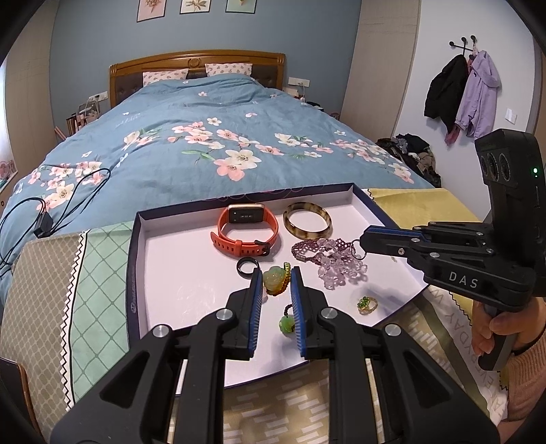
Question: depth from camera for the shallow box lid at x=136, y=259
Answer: About 6.5 in from the camera.

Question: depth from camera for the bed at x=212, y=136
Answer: About 23.1 in from the camera.

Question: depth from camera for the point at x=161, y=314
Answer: About 5.9 in from the camera.

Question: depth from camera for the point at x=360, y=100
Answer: About 77.7 in from the camera.

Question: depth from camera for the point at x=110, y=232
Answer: About 7.8 in from the camera.

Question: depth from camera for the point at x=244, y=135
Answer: About 28.6 in from the camera.

